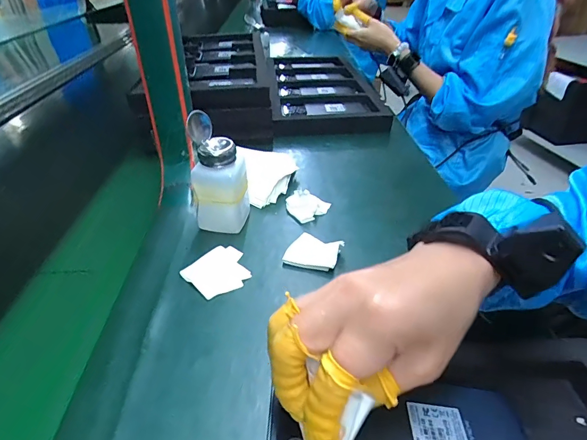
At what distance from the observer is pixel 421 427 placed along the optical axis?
236mm

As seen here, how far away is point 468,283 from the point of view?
0.222 m

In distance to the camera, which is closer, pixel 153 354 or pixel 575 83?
pixel 153 354

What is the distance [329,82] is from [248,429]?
734 mm

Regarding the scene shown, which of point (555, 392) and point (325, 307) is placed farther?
point (555, 392)

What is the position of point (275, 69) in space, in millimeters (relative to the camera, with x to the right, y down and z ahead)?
(-43, -359, 912)

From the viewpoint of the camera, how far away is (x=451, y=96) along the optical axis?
78.9 centimetres

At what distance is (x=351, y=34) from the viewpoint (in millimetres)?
877

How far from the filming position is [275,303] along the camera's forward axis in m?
0.367

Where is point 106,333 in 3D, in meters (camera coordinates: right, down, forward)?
(-0.163, 0.100, 0.333)

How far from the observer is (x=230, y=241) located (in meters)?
0.427

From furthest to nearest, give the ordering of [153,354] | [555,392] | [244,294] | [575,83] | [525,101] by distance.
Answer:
[575,83] > [525,101] > [244,294] > [153,354] > [555,392]

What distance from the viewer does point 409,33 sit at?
0.950m

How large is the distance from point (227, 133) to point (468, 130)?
535 mm

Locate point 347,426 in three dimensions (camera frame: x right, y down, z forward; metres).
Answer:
(0.028, 0.107, 0.198)

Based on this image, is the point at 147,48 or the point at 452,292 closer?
the point at 452,292

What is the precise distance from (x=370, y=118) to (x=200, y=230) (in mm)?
372

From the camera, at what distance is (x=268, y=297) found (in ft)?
1.220

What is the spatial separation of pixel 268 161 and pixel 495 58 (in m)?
0.494

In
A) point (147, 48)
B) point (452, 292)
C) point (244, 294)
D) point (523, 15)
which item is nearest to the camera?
point (452, 292)

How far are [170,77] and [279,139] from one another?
24.2 cm

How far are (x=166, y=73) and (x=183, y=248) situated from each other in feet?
0.649

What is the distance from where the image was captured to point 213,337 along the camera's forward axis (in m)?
0.328
